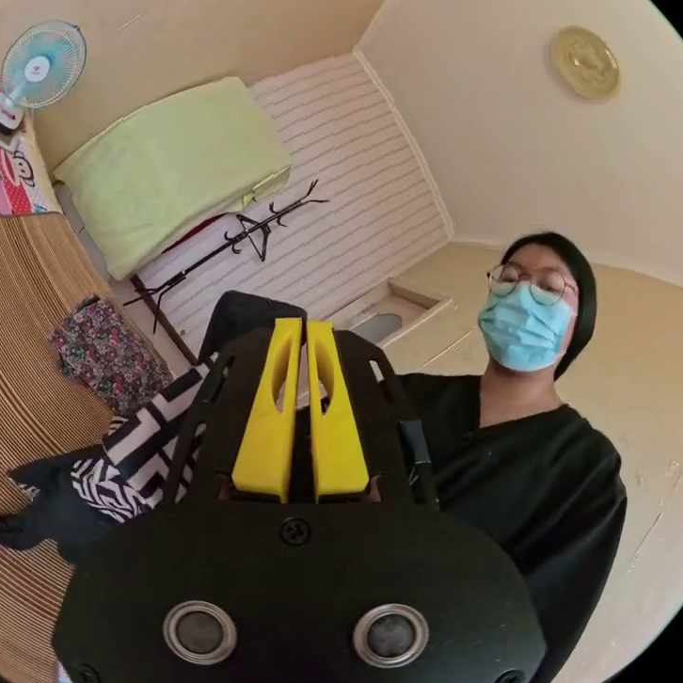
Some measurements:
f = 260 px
- real distance pixel 308,156 to pixel 325,262: 1.04m.
- pixel 214,291 vs pixel 194,111 closest: Pixel 194,111.
- pixel 387,155 behind pixel 98,178 (depth): 1.10m.
- pixel 354,282 to pixel 308,156 depth separation: 0.63m.
- pixel 325,262 camera depth: 2.54m.
